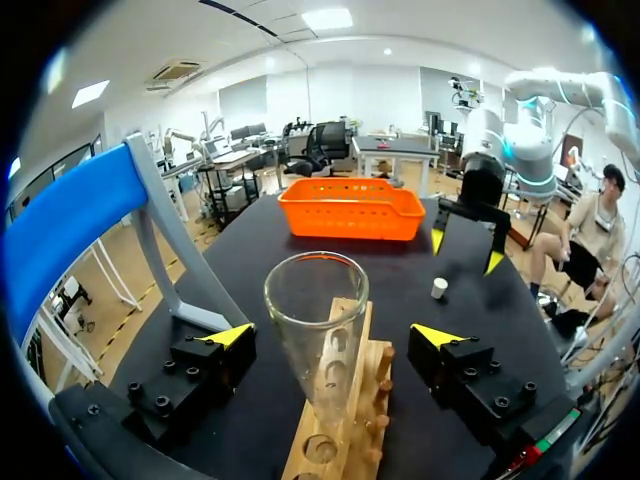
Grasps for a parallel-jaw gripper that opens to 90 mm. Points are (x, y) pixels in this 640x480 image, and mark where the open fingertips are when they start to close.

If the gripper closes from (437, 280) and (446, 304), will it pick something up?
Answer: Yes

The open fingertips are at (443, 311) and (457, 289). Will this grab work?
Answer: No

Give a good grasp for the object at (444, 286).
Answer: [[425, 287], [449, 297]]

